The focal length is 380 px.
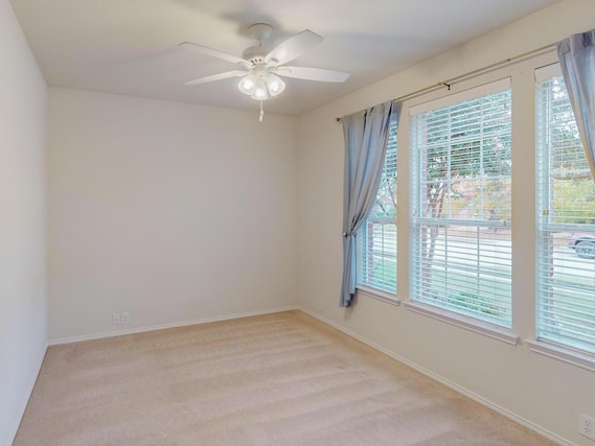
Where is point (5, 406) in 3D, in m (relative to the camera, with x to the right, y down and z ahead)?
(-1.67, 1.05, 2.21)

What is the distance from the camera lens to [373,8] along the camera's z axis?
2384 millimetres

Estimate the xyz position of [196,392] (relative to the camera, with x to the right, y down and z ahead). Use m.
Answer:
(-0.77, 1.29, 2.91)

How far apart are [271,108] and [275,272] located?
2.12 m

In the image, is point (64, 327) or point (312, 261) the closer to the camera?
point (64, 327)

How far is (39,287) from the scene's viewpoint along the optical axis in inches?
134

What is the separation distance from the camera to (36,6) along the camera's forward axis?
7.80 ft

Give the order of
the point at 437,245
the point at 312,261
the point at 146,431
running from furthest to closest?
1. the point at 312,261
2. the point at 437,245
3. the point at 146,431

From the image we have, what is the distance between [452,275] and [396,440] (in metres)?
1.33

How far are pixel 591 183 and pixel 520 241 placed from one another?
0.53m

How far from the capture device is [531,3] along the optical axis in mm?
2257

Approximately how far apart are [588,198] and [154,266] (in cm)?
404

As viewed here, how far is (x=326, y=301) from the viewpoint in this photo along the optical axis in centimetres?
463

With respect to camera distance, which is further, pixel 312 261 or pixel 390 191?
pixel 312 261

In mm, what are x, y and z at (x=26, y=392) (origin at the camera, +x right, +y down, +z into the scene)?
(-1942, 1216, 2771)

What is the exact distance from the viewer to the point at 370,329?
3.86 meters

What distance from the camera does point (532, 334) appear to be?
240 cm

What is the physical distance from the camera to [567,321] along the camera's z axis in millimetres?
2264

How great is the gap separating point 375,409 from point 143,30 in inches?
121

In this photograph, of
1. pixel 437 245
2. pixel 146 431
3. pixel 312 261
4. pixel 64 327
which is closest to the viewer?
pixel 146 431

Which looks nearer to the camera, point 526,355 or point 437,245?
point 526,355

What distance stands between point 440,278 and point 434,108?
1.40m

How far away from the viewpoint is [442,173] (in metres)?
3.07
